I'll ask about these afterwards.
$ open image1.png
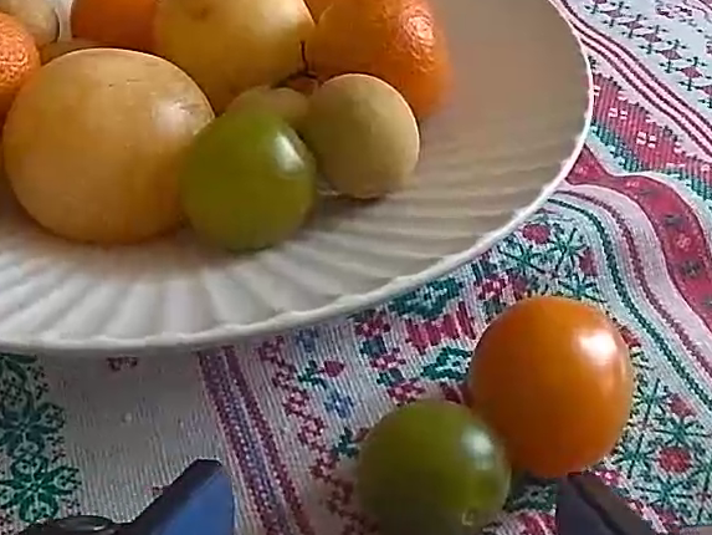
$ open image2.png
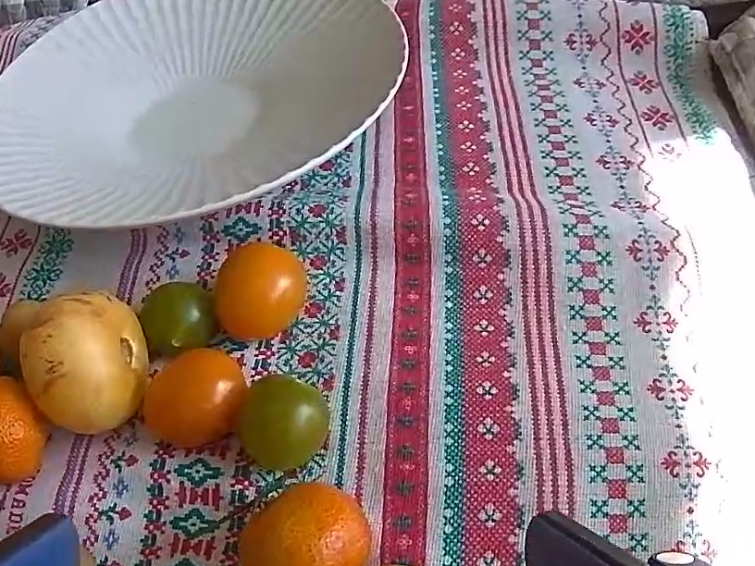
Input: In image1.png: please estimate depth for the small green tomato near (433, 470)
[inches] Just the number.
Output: 6.3
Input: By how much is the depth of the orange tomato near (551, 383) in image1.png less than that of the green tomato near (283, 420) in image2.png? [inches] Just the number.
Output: 1.6
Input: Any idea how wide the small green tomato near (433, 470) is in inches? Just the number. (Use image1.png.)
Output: 1.1
